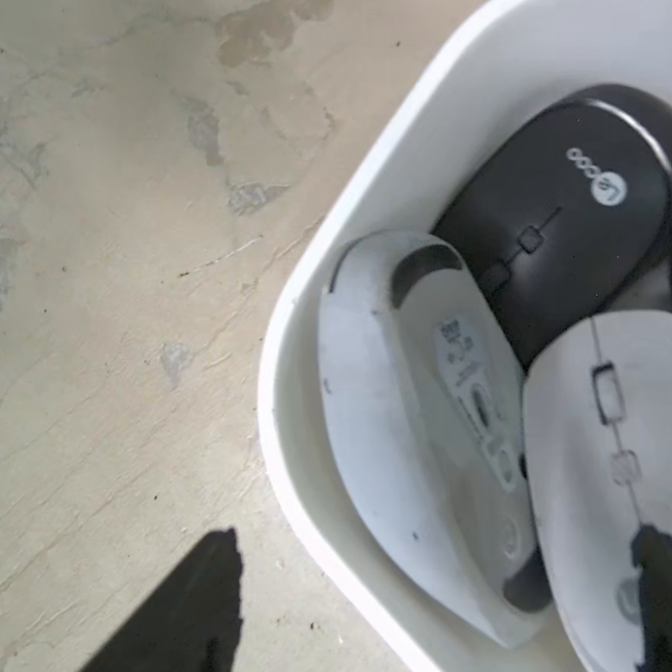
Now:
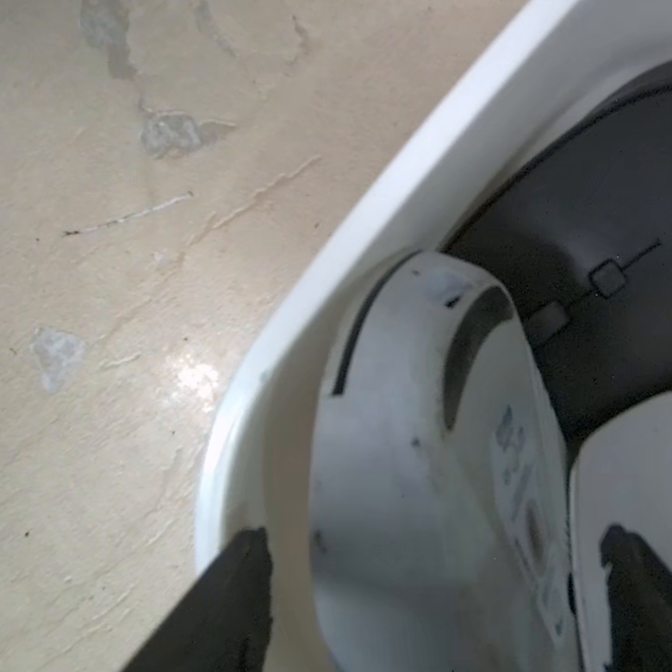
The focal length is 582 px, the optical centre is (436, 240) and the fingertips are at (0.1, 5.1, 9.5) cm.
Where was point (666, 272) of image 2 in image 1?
[569, 229]
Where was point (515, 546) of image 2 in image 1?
[458, 402]
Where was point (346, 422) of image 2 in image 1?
[336, 308]
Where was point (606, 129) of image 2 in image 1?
[518, 141]
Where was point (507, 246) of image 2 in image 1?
[464, 230]
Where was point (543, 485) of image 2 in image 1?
[492, 381]
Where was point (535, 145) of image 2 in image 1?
[480, 161]
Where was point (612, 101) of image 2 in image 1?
[527, 122]
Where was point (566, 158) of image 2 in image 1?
[496, 165]
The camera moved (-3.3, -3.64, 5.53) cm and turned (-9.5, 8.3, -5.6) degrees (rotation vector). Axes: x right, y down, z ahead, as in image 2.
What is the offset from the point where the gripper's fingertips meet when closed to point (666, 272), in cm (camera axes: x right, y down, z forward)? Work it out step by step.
Same point in image 1: (569, 229)
Lens distortion: small
Corrected for the turn = (569, 229) rotated by (9.5, -8.3, 5.6) degrees = (489, 142)
Parallax in x = 489 − 666 = -177 px
Pixels from centre = 489 − 436 = 53 px
Depth = (focal length × move right − pixels from centre × move ahead) ÷ parallax = (582 × (-3.3) − 53 × 5.53) ÷ (-177) = (-1920.6 − 293.09) ÷ (-177) = -2213.69 ÷ (-177) = 12.5 cm
Right of the camera = (x − centre x) × depth ÷ focal length = (666 − 436) × 12.5 ÷ 582 = 4.9 cm
Down from the camera = (y − centre y) × depth ÷ focal length = (272 − 240) × 12.5 ÷ 582 = 0.7 cm
From the fingertips = (right, down, depth) − fingertips = (4.9, 0.7, 12.5) − (0.1, 5.1, 9.5) = (4.8, -4.4, 3.0) cm
Would the fingertips close on that exact spot? no
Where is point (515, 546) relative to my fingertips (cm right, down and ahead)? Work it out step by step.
Same point in image 1: (458, 402)
Lens distortion: small
Corrected for the turn = (458, 402) rotated by (9.5, -8.3, 5.6) degrees = (363, 300)
Parallax in y = 300 − 546 = -246 px
Pixels from centre = 300 − 240 = 60 px
Depth = (focal length × move down − pixels from centre × move ahead) ÷ parallax = (582 × (-3.64) − 60 × 5.53) ÷ (-246) = (-2118.48 − 331.8) ÷ (-246) = -2450.28 ÷ (-246) = 10.0 cm
Right of the camera ≈ 1.4 cm
Down from the camera ≈ 4.9 cm
From the fingertips = (right, down, depth) − fingertips = (1.4, 4.9, 10.0) − (0.1, 5.1, 9.5) = (1.3, -0.2, 0.5) cm
Would the fingertips close on that exact spot? yes
